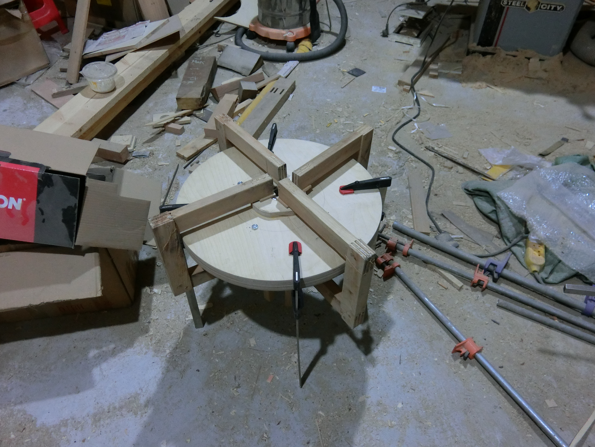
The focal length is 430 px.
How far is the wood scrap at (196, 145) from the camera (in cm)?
191.6
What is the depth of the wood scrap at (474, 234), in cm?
157.3
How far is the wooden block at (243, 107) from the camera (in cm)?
214.2
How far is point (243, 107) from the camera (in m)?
2.124
